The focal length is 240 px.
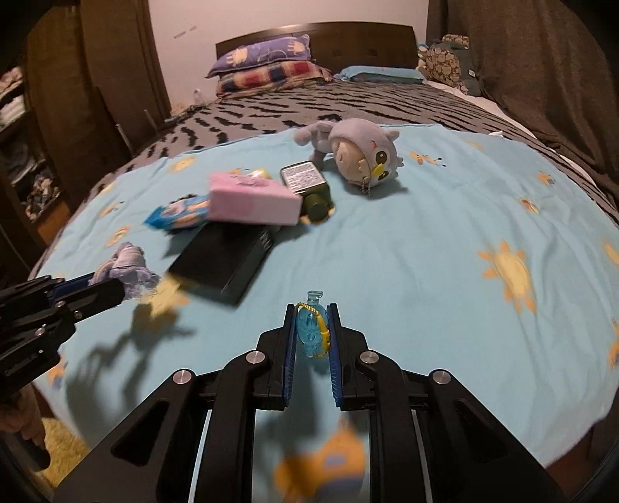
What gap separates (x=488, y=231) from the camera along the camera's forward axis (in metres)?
0.167

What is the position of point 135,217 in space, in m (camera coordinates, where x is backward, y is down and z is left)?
(-0.297, -0.058, 0.269)

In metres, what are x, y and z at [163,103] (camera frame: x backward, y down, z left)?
(-1.431, -1.285, 1.228)

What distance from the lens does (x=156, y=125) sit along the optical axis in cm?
130.2

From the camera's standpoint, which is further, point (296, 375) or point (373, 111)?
point (373, 111)

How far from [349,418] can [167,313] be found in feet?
0.512

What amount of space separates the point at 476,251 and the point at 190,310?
230 mm

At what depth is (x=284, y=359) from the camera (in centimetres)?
8.2

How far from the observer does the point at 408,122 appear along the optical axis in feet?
1.417

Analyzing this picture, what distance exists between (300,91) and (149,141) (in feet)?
3.322

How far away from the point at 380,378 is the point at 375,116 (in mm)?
569

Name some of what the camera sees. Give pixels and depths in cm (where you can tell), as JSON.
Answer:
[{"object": "black box", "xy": [228, 259], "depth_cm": 17.2}, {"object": "dark green bottle", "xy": [310, 186], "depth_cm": 22.3}, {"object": "dark shelf", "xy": [23, 146]}, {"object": "grey plush doll", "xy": [360, 154], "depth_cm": 20.8}, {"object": "small clear blue plastic bottle", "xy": [312, 328]}]

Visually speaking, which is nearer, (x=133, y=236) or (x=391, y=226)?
(x=391, y=226)

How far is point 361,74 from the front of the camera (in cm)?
110.0

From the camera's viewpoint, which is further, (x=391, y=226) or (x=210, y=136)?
(x=210, y=136)

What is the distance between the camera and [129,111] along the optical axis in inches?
40.16

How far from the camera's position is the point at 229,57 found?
1026 millimetres

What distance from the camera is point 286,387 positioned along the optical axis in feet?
0.229
